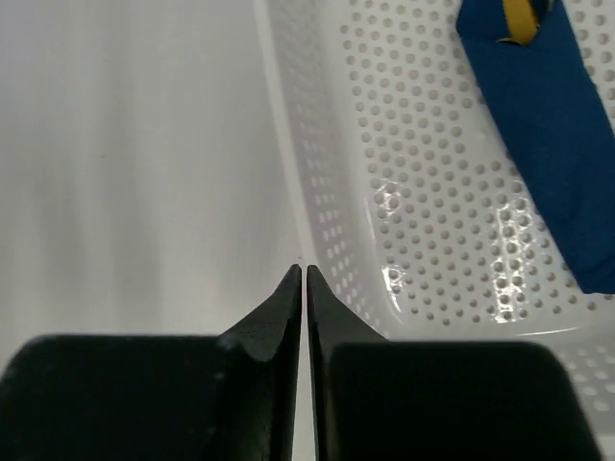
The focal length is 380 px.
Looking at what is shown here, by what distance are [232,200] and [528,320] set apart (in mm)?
249

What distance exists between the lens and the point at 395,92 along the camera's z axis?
27.9 cm

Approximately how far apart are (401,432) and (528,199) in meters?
0.28

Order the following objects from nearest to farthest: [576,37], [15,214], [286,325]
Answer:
[286,325] < [576,37] < [15,214]

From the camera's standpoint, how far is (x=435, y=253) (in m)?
0.28

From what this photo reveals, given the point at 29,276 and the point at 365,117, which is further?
the point at 29,276

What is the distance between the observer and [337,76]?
28.9 cm

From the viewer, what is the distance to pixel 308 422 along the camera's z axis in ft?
1.08

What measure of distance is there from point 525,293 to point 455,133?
0.410 feet

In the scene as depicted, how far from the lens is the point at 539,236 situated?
0.26 m

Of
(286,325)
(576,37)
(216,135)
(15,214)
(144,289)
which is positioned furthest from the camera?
(15,214)

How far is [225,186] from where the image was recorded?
12.89 inches

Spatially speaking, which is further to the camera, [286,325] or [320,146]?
[320,146]

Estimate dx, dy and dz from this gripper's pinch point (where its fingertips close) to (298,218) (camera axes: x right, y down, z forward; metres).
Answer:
(-0.004, -0.025, 0.075)

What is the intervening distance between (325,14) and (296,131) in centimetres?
12.3

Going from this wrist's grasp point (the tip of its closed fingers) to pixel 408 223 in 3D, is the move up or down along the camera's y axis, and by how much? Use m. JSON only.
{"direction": "up", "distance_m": 0.023}

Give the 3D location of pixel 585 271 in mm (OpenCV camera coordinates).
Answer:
(184, 27, 247)

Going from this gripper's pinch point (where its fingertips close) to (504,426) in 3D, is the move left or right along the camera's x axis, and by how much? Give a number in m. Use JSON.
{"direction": "right", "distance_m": 0.018}

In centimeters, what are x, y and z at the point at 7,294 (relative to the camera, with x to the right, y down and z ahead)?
(-33.6, 7.2, 41.5)

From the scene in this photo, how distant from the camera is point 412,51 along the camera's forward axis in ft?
0.90

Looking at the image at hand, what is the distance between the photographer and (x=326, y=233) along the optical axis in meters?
0.24

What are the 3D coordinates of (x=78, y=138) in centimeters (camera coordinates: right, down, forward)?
(-22.8, -9.0, 36.8)

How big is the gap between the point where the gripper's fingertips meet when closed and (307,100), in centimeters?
14.6

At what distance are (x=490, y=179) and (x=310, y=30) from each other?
170mm

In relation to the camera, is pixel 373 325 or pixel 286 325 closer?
pixel 286 325

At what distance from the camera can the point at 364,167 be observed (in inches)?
11.41

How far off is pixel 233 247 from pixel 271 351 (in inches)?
10.53
